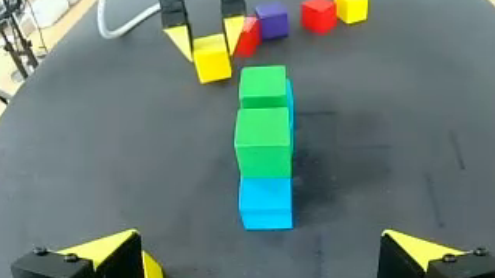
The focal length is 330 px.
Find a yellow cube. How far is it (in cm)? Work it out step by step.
Location: (211, 61)
Edges: (206, 37), (217, 80)
Size in the image = sqrt((217 - 206)^2 + (80 - 37)^2) = 44 px
Real size: about 4.1 cm
Distance = focal length * real size / size in the image = 330 * 4.1 / 44 = 30.7 cm
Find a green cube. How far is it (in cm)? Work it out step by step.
Location: (264, 146)
Edges: (263, 109), (263, 177)
Size in the image = 177 - 109 = 68 px
Real size: about 3.9 cm
Distance = focal length * real size / size in the image = 330 * 3.9 / 68 = 18.9 cm
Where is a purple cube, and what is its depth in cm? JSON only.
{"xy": [270, 14], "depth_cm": 33.9}
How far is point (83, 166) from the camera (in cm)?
24.8
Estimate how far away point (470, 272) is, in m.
0.061
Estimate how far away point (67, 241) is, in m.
0.197
